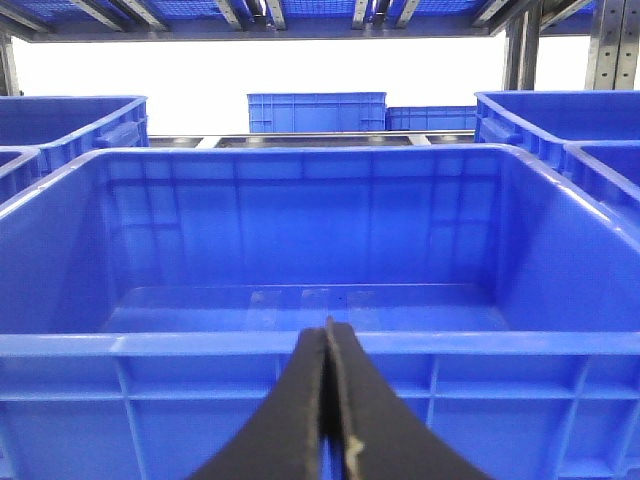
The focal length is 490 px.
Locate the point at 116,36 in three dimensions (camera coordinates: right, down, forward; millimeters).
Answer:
(-818, -761, 1950)

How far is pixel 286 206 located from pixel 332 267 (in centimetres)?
8.6

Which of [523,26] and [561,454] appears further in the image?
[523,26]

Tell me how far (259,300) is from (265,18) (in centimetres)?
166.9

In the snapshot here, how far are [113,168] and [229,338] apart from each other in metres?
0.347

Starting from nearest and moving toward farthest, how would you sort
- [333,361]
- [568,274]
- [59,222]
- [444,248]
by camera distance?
[333,361]
[568,274]
[59,222]
[444,248]

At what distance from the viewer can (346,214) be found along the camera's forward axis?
51.1cm

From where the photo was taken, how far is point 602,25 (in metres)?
1.227

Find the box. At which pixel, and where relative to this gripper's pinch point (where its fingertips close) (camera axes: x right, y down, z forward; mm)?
(240,344), offset (-36, 17, 93)

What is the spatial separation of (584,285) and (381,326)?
0.632 feet

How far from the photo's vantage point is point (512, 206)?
465 millimetres

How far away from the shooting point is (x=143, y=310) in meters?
0.510

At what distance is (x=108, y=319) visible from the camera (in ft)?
1.621

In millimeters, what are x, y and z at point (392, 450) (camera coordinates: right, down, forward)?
(9, 30, 67)

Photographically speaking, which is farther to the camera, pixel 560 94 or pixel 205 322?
pixel 560 94

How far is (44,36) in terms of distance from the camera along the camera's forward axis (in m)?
1.944

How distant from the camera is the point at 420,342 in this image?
207mm

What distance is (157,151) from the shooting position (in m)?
0.490
